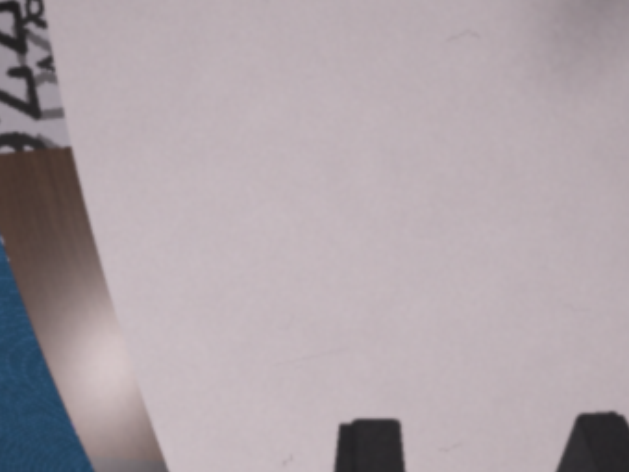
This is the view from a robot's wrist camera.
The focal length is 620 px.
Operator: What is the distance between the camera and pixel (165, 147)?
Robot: about 14.3 centimeters
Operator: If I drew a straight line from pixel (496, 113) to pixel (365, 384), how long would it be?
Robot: about 8.6 centimeters
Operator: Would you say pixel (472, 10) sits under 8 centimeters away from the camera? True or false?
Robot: false
